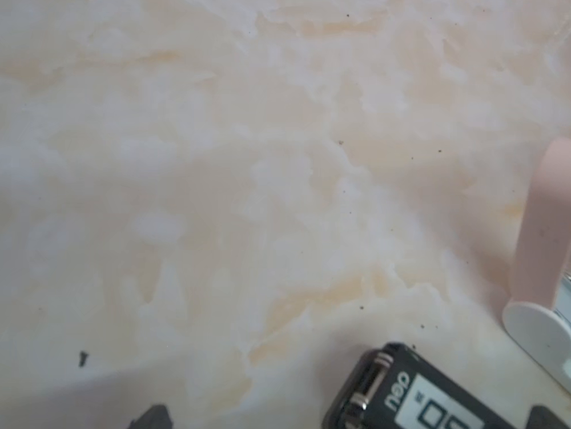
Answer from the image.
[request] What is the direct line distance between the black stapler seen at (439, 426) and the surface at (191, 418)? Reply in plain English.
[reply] About 7.5 centimetres.
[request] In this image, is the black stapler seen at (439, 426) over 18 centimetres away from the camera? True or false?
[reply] false
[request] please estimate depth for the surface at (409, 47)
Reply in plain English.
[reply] Maybe 21.6 centimetres.
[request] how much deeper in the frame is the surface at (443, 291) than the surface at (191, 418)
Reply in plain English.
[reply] About 2.4 centimetres.
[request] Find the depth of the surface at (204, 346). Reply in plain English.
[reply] Approximately 13.4 centimetres.
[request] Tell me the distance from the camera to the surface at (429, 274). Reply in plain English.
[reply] Roughly 15.1 centimetres.
